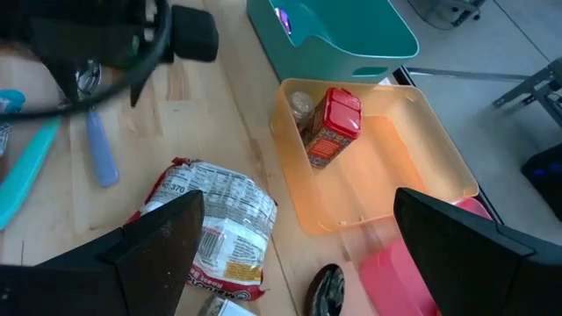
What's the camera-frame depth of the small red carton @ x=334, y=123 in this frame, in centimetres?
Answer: 31.6 cm
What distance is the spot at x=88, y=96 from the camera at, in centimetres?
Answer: 29.9 cm
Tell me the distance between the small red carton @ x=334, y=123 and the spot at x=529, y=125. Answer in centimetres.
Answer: 332.6 cm
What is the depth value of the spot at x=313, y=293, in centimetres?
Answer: 28.1 cm
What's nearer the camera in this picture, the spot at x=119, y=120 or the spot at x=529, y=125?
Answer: the spot at x=119, y=120
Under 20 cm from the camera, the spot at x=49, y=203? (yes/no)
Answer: no
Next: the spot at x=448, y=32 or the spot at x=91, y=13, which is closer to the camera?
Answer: the spot at x=91, y=13
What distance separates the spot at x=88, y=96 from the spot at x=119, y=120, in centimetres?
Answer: 3.8 cm
